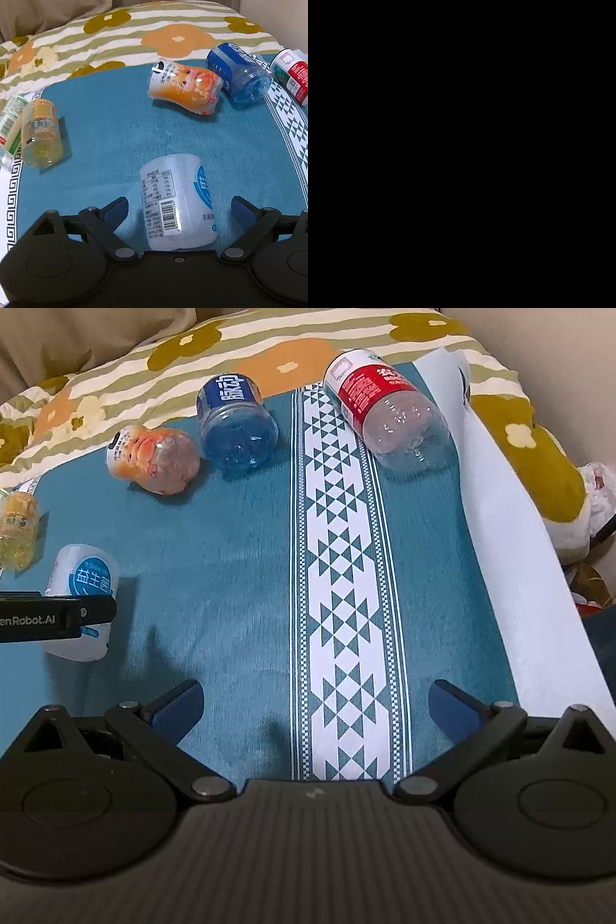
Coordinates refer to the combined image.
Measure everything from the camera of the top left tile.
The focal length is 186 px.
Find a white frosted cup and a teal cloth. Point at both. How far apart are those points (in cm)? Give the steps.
White frosted cup: pixel (177, 203), depth ≈ 13.1 cm
Teal cloth: pixel (114, 139), depth ≈ 22.6 cm
Offset in the image plane ≈ 10.0 cm
Depth offset = 22.6 - 13.1 = 9.5 cm
Total distance = sqrt(offset in the image plane^2 + depth offset^2) = sqrt(10.0^2 + 9.5^2) = 13.8 cm
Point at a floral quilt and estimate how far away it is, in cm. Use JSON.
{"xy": [134, 34], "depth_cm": 65.1}
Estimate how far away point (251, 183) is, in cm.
20.4
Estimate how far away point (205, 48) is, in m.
0.610
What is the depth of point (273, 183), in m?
0.204
